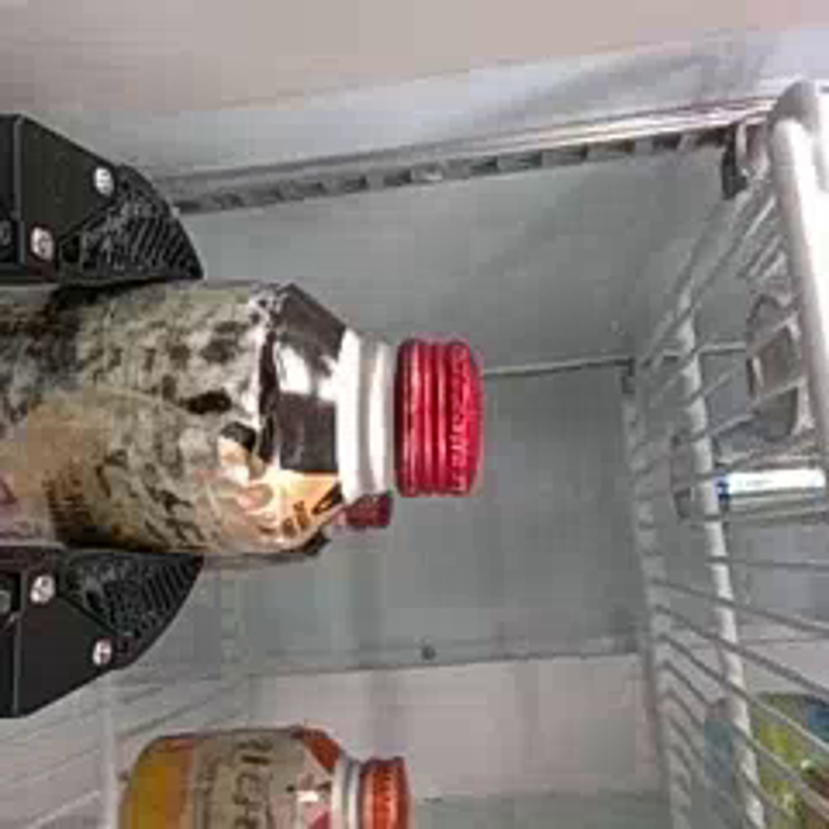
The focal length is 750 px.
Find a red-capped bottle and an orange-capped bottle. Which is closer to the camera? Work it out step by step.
Red-capped bottle: at (167, 419), depth ≈ 14.7 cm
Orange-capped bottle: at (253, 778), depth ≈ 33.7 cm
Comparison: 14.7 < 33.7
Closer to the camera: red-capped bottle
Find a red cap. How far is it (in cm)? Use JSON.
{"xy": [385, 772], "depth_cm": 35.0}
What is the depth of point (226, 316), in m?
0.153
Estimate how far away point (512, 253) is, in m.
0.312
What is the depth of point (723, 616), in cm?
31.4
